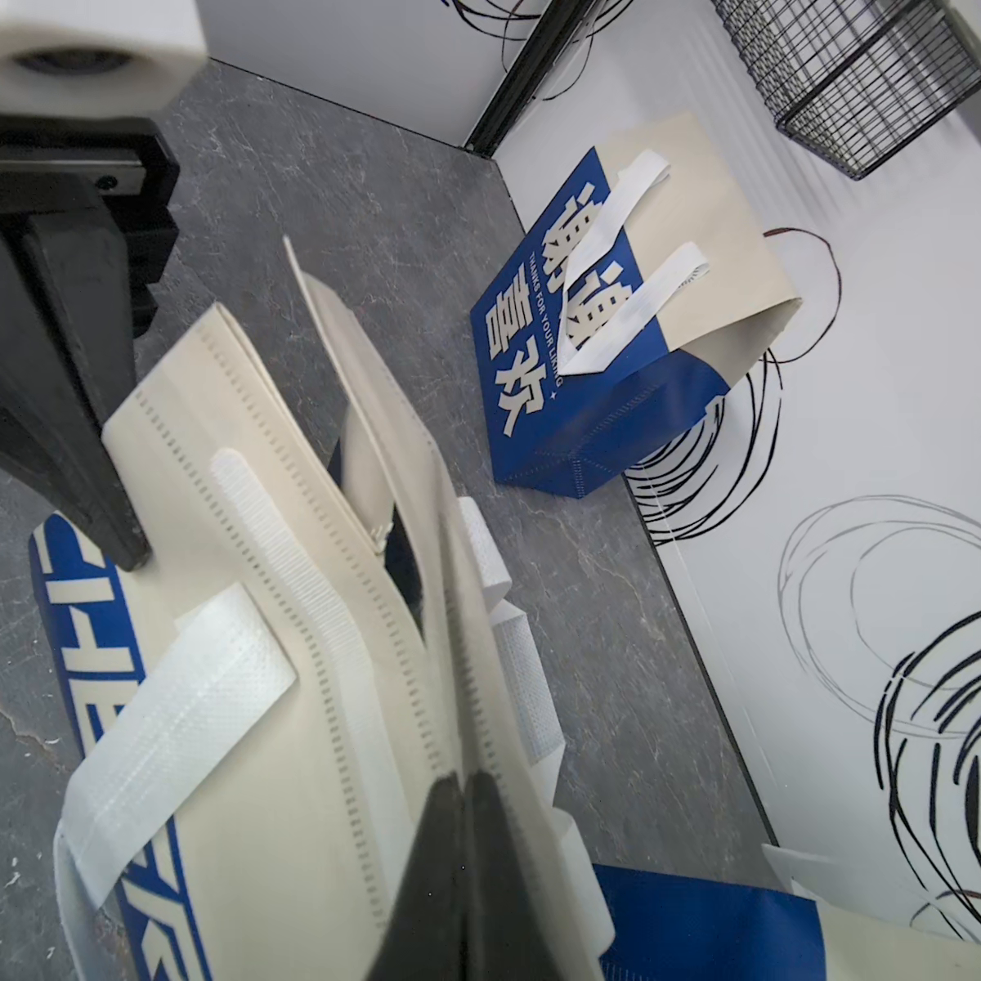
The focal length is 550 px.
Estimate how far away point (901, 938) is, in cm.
22.1
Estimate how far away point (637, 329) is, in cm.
39.3
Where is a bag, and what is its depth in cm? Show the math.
Pixel: (605, 369)
Edges: (482, 389), (753, 216)
Span in the image = sqrt((753 - 482)^2 + (389 - 216)^2) = 322 px
Real span ≈ 25.2 cm
Depth = focal length * real span / span in the image = 550 * 25.2 / 322 = 43.0 cm
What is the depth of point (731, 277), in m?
0.368
